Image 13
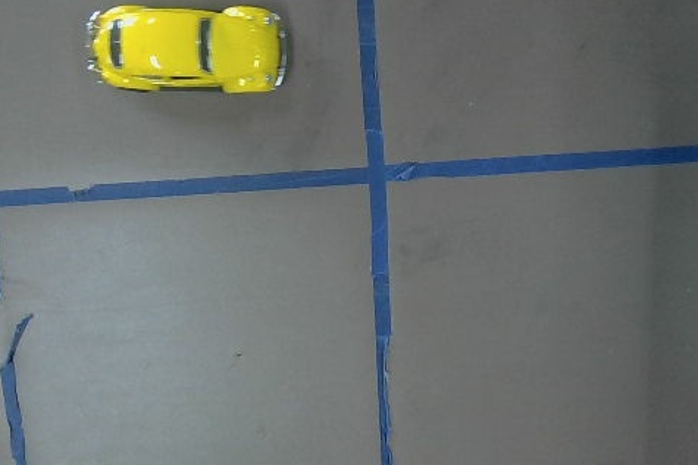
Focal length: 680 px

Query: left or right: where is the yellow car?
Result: left
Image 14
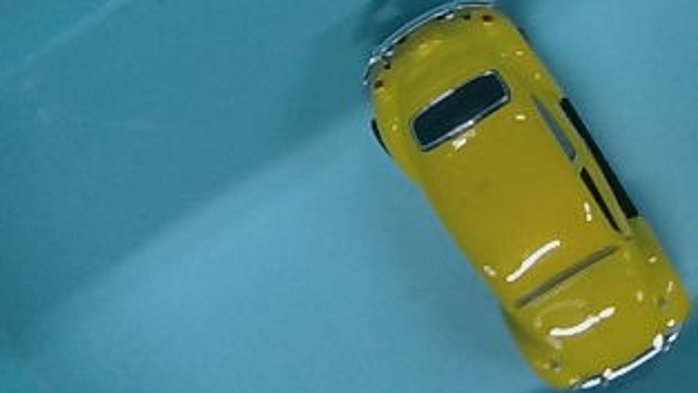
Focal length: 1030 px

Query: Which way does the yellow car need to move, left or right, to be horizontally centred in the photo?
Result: left
